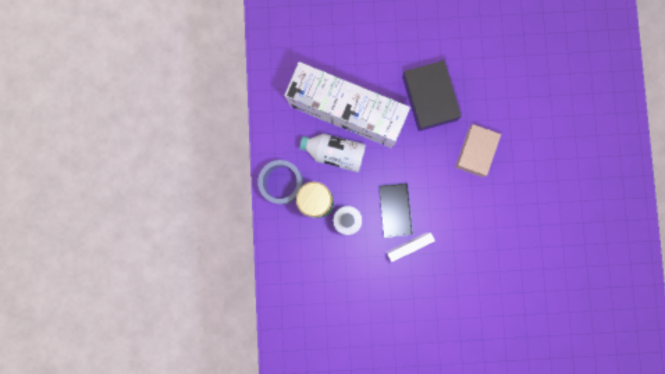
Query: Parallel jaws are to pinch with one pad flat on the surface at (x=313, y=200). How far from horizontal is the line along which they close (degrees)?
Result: Roughly 90°
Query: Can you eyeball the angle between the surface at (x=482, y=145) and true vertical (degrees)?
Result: Roughly 90°
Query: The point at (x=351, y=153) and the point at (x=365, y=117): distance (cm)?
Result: Roughly 8.5 cm
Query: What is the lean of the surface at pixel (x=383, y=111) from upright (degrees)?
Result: Roughly 90°
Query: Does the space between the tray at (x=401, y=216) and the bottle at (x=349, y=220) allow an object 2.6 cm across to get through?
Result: Yes
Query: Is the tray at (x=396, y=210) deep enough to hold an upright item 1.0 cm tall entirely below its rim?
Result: Yes
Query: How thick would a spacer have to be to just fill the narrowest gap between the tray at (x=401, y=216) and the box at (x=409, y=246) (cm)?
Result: Roughly 1.0 cm
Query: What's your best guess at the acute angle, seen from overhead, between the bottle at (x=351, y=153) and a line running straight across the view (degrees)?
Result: Roughly 15°
